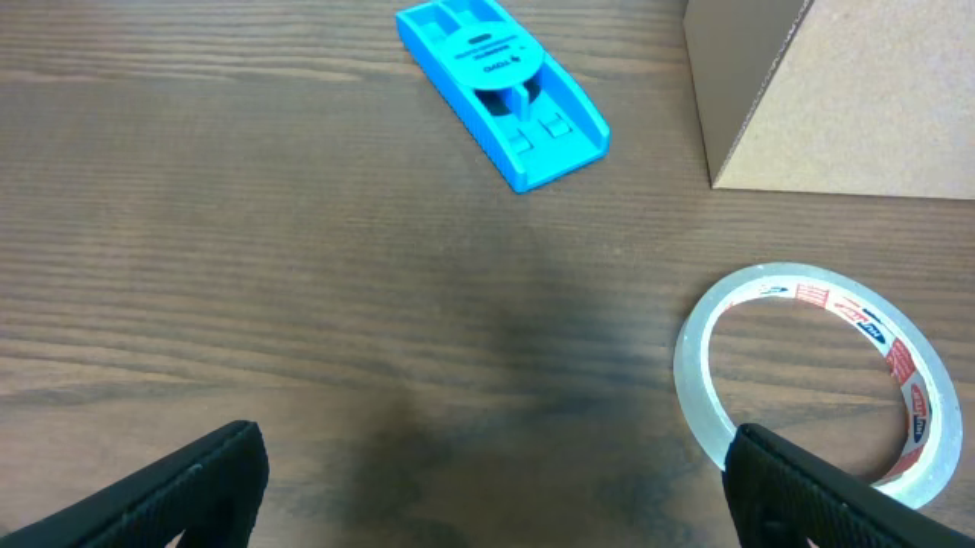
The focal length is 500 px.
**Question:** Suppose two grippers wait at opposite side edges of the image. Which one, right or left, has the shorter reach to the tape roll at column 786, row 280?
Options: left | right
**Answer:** right

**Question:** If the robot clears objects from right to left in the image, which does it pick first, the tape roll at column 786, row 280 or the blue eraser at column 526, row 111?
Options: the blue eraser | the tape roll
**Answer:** the tape roll

